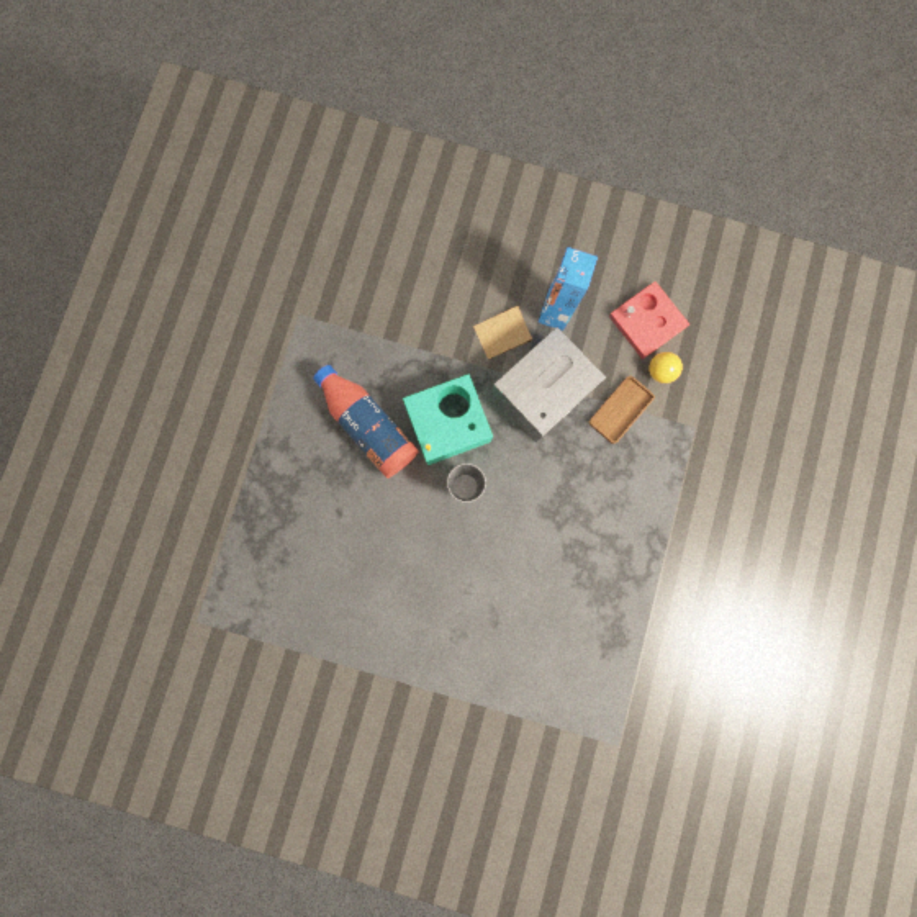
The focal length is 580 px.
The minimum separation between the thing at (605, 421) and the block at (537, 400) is 2.4 cm.
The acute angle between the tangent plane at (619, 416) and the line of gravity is 89°.
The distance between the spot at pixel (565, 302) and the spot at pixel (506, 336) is 11.1 cm.
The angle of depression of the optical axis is 83°.
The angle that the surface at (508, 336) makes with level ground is 10°.
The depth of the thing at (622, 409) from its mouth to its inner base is 0.8 cm.
